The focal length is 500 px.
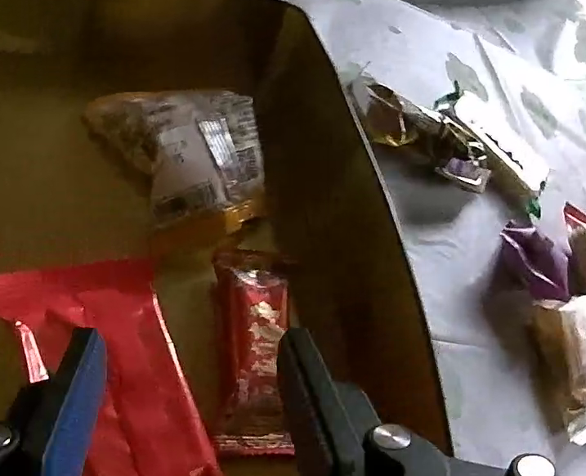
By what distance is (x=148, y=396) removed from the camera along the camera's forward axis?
0.16 m

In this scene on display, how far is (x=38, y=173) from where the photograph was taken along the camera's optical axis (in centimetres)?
20.4

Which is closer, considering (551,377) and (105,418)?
(105,418)

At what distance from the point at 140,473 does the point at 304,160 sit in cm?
16.3

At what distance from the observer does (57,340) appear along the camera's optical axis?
15.4 centimetres

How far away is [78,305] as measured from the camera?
0.538 feet

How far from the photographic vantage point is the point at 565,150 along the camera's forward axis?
0.42 metres

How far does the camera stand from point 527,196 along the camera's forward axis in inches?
12.92

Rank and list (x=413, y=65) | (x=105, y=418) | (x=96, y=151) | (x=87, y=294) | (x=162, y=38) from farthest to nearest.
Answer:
1. (x=413, y=65)
2. (x=162, y=38)
3. (x=96, y=151)
4. (x=87, y=294)
5. (x=105, y=418)

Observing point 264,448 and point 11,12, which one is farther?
point 11,12

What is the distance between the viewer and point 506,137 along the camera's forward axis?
346mm

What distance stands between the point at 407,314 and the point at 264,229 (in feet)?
0.28

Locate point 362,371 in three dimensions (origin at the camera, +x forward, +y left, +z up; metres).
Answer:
(0.194, -0.029, -0.053)

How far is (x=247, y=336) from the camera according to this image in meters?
0.18

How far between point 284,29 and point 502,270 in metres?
0.19

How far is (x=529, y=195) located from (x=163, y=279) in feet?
0.85

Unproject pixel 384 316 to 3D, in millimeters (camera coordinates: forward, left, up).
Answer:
(185, -35, -29)

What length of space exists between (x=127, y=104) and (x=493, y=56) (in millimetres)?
389

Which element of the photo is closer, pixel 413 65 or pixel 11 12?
pixel 11 12

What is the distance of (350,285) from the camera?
20.8cm

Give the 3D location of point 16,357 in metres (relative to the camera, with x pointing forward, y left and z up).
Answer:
(0.161, 0.100, -0.046)

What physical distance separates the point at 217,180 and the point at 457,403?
0.503ft

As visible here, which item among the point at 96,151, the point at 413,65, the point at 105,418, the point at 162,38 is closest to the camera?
the point at 105,418
